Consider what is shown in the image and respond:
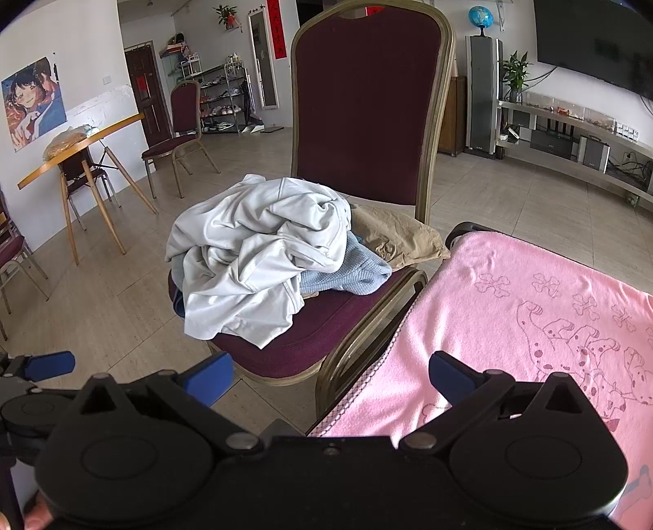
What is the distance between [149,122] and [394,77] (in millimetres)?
4872

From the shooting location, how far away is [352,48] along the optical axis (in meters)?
0.476

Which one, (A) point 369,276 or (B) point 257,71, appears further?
(B) point 257,71

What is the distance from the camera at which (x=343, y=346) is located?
1.377 feet

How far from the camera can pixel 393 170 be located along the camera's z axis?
54.3 centimetres

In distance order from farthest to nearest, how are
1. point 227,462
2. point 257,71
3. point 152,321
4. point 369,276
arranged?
point 257,71 → point 152,321 → point 369,276 → point 227,462

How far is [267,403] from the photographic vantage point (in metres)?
0.772

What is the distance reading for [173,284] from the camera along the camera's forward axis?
0.500m

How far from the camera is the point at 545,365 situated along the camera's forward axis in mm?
359

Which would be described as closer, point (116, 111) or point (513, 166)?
point (513, 166)

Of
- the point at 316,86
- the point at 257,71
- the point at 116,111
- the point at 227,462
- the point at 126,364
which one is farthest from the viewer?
the point at 257,71

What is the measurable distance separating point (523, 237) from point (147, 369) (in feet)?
5.398

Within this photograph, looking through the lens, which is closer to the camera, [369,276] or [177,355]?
[369,276]

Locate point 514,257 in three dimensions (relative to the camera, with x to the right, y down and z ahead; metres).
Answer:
(0.368, -0.052, 0.540)

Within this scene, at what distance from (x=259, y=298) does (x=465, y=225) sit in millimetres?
521

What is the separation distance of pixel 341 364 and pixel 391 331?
0.103m

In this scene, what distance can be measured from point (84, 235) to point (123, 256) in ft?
3.142

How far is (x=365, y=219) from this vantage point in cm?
54.0

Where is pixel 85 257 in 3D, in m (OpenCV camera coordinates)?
(-1.694, -0.180, 1.570)

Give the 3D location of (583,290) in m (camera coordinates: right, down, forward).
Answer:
(0.490, 0.013, 0.448)

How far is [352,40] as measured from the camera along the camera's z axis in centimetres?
46.8

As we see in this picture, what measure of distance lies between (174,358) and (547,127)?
8.517ft

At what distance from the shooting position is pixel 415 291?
52.6cm
